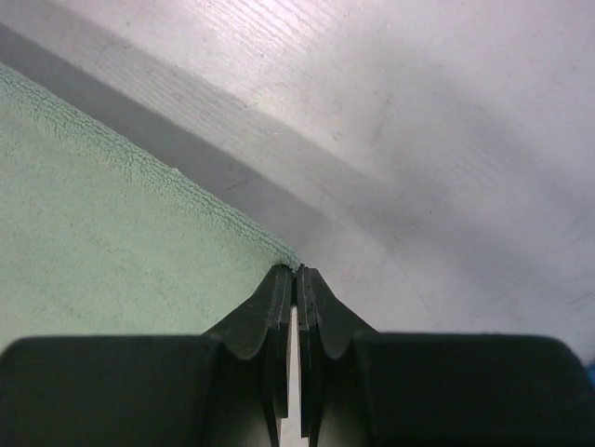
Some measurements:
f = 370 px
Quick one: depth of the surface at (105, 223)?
About 204 millimetres
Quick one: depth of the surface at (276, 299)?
About 101 millimetres
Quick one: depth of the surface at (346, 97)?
About 182 millimetres
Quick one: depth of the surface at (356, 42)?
About 172 millimetres
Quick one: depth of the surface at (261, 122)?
About 190 millimetres
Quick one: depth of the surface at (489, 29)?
About 165 millimetres
